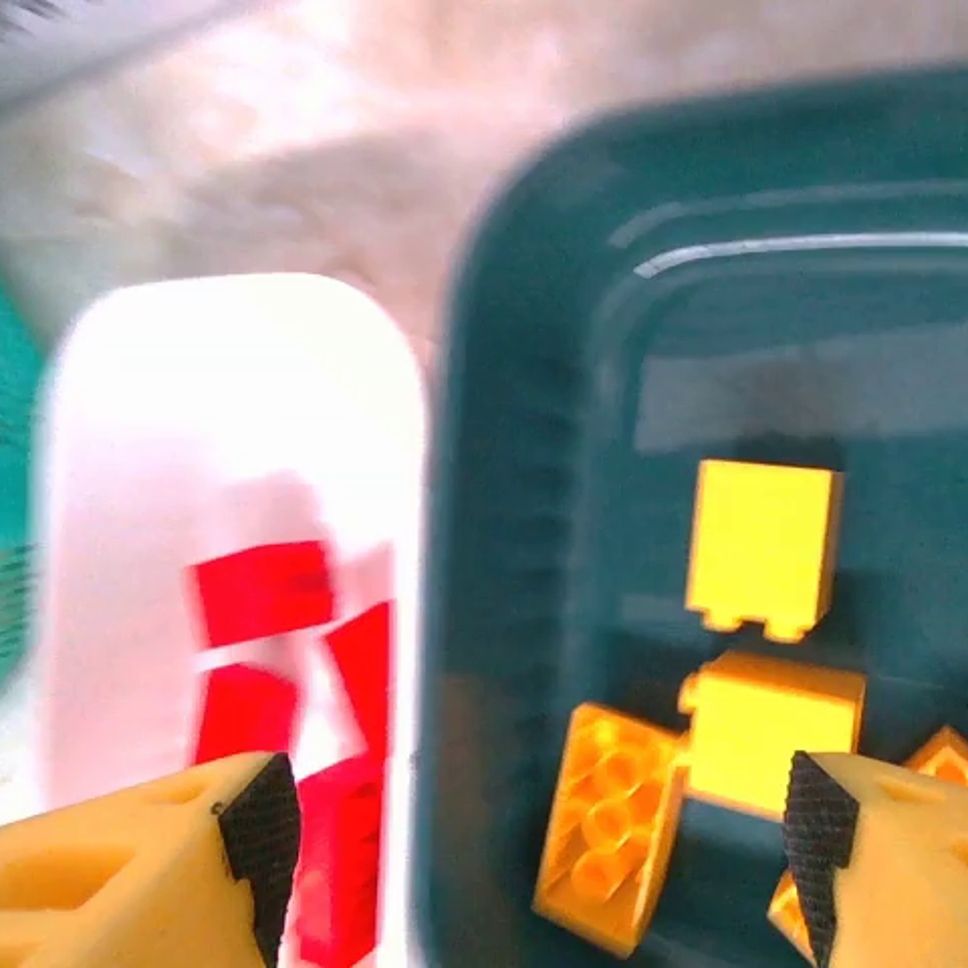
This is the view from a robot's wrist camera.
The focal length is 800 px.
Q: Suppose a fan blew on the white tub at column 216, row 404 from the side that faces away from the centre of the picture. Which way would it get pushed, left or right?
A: right
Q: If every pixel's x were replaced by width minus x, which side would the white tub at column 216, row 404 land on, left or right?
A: right
